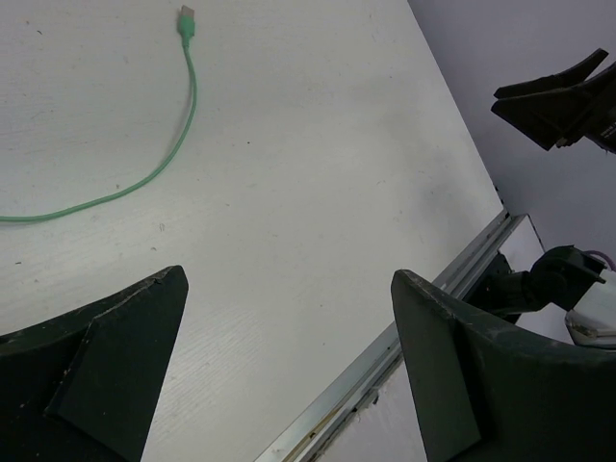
Which one is more in the foreground, pixel (536, 145) or pixel (145, 54)?

Checking pixel (536, 145) against pixel (145, 54), the one with less depth is pixel (145, 54).

From the camera, how far is pixel (137, 122), in millimeters?

From the lens, pixel (137, 122) is about 316 mm away.

For this image, determine the depth of pixel (503, 34). [millimeters]

From the lens, pixel (503, 34) is about 699 mm away.

Is pixel (186, 255) less than 400 mm out from the lens?

Yes.

What's the range from the camera to pixel (95, 74), in millimeters?

Pixel (95, 74) sits 304 mm from the camera.

Give me the range from the camera to pixel (313, 229). [millimeters]

The image puts pixel (313, 229) at a depth of 409 mm.

